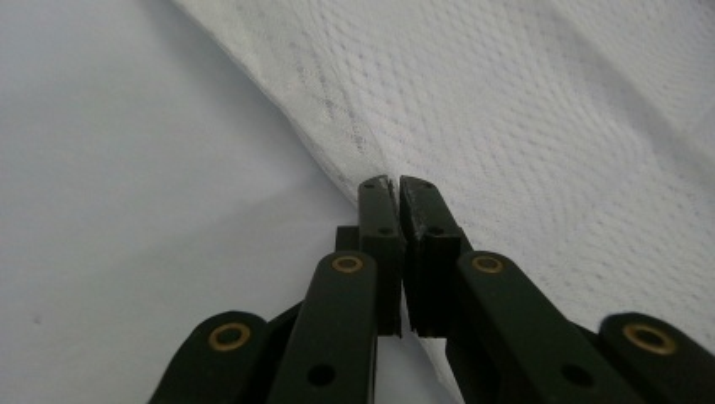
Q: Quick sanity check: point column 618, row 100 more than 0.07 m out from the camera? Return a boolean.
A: True
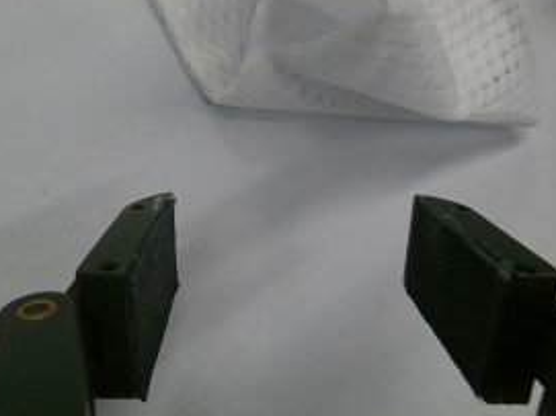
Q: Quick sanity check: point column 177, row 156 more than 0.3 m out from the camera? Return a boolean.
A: False
